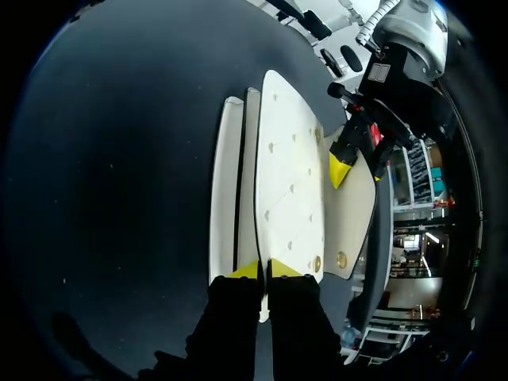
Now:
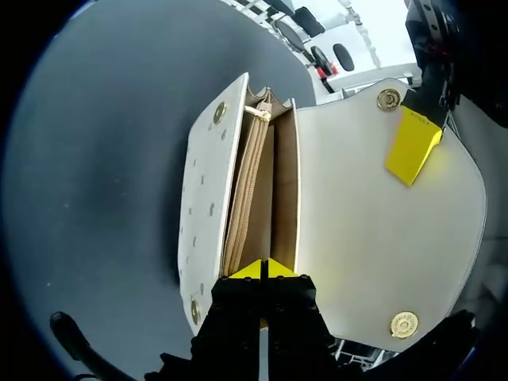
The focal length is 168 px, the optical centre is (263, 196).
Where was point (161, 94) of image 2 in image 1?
[227, 70]
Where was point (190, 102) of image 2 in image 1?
[253, 83]
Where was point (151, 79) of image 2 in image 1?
[214, 55]
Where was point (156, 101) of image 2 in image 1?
[224, 75]
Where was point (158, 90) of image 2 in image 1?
[223, 66]
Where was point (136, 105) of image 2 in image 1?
[205, 74]
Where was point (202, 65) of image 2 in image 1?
[255, 54]
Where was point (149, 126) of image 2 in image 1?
[221, 95]
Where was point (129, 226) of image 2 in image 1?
[202, 196]
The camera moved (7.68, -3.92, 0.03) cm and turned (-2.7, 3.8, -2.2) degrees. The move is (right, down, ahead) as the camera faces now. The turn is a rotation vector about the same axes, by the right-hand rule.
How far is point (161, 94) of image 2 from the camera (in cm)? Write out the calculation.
In image 1: (227, 70)
Lens distortion: too large to triangulate
Depth by eye ≈ 15.0 cm
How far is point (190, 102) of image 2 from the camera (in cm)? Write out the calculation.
In image 1: (253, 83)
Lens distortion: too large to triangulate
Depth by eye ≈ 18.0 cm
